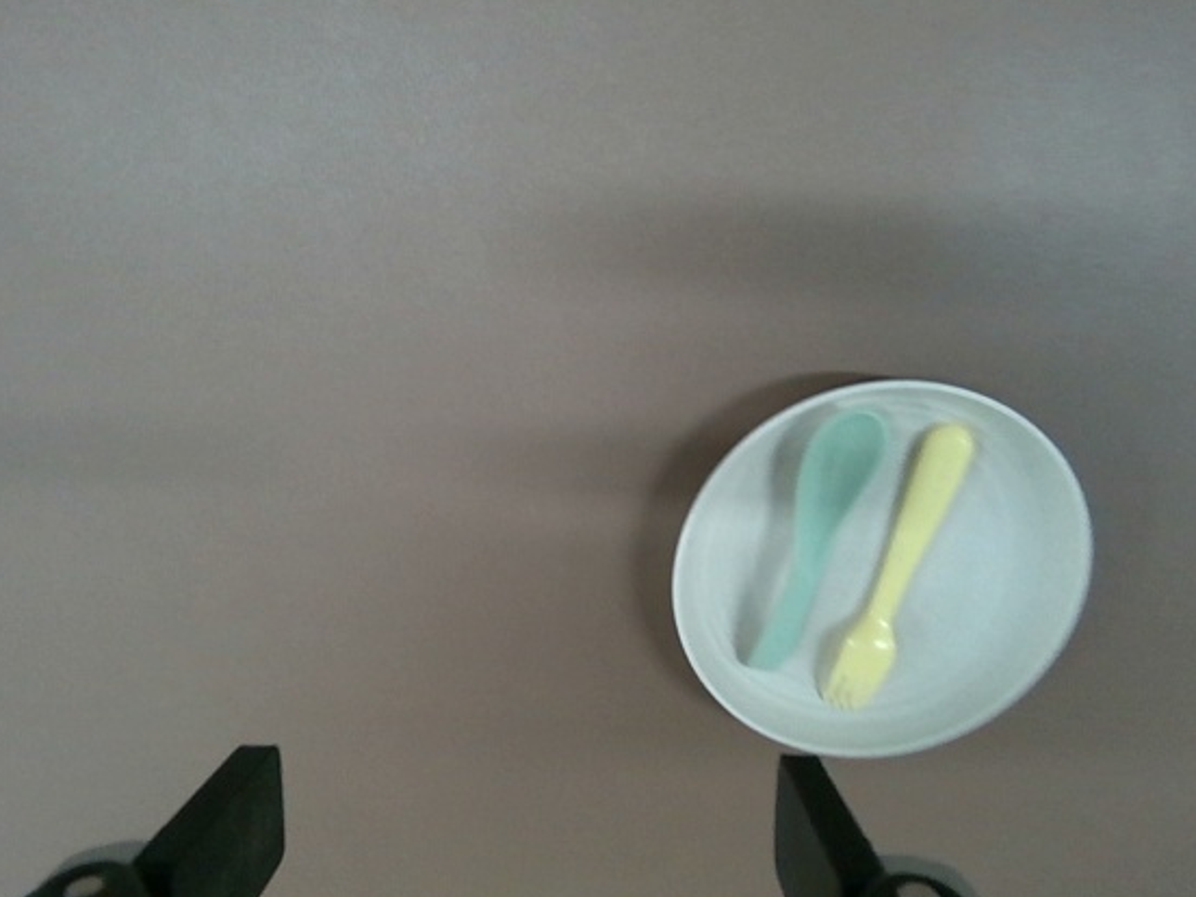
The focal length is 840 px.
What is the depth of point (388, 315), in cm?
38.5
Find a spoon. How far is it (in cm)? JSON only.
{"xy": [815, 536], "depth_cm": 40.8}
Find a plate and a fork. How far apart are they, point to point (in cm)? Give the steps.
Plate: at (1010, 607), depth ≈ 43.0 cm
Fork: at (900, 568), depth ≈ 42.0 cm
Offset across the image ≈ 6.5 cm
Depth offset = 43.0 - 42.0 = 1.0 cm
Distance = sqrt(offset across the image^2 + depth offset^2) = sqrt(6.5^2 + 1.0^2) = 6.6 cm
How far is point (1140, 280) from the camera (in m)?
0.38
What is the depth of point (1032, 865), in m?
0.49
